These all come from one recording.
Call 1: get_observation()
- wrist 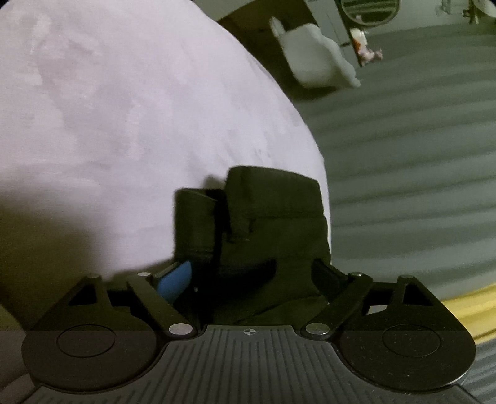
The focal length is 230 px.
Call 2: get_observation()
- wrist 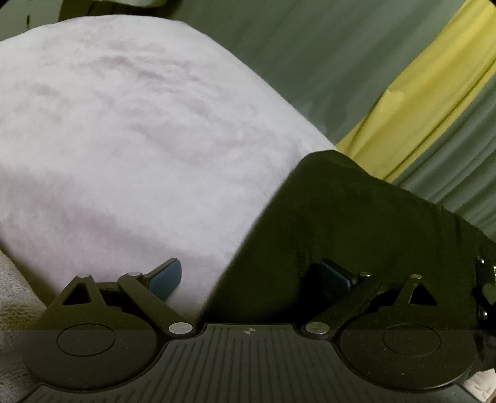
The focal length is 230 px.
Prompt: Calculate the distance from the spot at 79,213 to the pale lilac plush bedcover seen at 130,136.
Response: Around 9.6 centimetres.

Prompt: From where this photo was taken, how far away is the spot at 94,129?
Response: About 18.3 centimetres from the camera.

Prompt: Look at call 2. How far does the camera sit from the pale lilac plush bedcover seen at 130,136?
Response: Estimated at 20.3 centimetres.

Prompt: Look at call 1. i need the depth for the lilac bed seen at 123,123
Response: The depth is 12.9 centimetres.

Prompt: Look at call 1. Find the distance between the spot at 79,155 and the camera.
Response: The camera is 10.1 centimetres from the spot at 79,155.

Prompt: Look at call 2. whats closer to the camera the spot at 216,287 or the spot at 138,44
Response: Pretty sure it's the spot at 216,287.

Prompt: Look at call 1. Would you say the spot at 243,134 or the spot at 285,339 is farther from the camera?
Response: The spot at 243,134 lies farther out.

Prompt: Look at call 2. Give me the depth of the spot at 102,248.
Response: Looks like 14.0 centimetres.

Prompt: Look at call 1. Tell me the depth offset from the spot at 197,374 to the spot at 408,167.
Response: It's 91.4 centimetres farther away.

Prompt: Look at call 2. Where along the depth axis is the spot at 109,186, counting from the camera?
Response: The camera is 16.5 centimetres from the spot at 109,186.

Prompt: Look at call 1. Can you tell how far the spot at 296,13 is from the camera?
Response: Around 82.8 centimetres.

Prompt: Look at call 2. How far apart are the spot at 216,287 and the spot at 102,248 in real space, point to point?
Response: Best guess: 9.0 centimetres.

